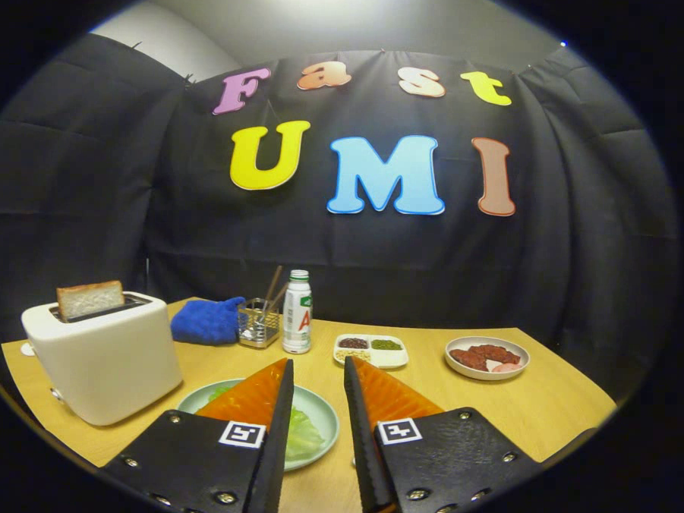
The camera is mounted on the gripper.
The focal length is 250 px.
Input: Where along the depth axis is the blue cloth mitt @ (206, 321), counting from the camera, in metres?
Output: ~0.482 m.
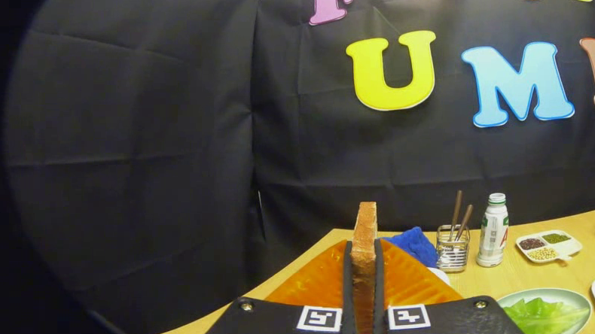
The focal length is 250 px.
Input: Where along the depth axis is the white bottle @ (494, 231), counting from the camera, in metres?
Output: ~0.379 m.
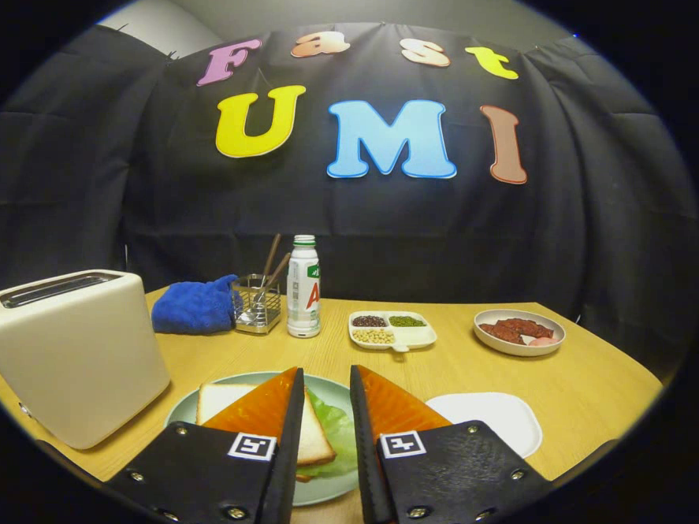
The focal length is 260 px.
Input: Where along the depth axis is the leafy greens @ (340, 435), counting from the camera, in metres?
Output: ~0.182 m.
